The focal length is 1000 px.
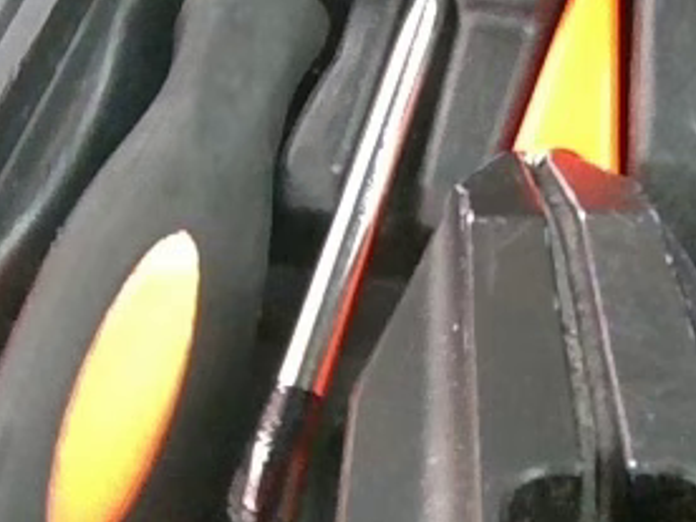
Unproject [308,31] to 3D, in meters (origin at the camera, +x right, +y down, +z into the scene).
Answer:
(-0.005, -0.027, 0.118)

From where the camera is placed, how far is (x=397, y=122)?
11.2 cm

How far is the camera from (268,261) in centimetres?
11.1

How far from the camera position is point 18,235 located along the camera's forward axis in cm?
11.0

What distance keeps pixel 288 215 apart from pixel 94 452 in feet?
0.103

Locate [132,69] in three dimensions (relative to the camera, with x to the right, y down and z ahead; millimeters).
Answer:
(-25, -23, 118)

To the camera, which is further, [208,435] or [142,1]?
[142,1]

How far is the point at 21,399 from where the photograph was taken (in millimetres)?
97

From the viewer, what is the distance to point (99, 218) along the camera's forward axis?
105 mm

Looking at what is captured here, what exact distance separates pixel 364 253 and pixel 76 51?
0.043m

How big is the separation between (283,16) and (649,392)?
0.209ft

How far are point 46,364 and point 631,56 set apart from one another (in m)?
0.070

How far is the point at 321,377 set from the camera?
0.100 metres

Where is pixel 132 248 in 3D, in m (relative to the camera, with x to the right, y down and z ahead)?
(-0.021, -0.001, 0.103)

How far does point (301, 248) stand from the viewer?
0.110 metres

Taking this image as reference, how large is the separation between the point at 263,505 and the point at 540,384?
3.0 centimetres

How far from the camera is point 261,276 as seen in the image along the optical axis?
0.106 m

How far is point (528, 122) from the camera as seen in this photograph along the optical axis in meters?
0.107
